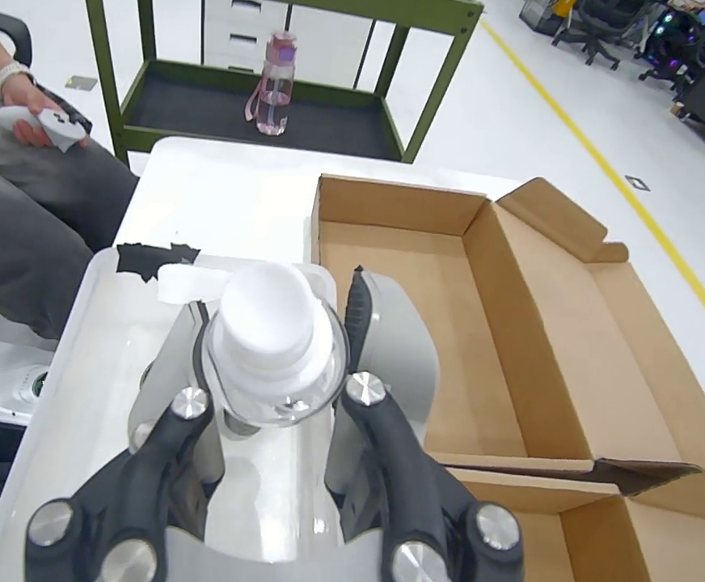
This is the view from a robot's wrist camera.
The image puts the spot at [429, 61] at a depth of 8.6 ft.
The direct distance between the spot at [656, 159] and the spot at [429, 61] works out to 5.0 ft.
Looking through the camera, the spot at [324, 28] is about 5.7 ft away.
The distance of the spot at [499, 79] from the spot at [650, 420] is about 9.2 ft.
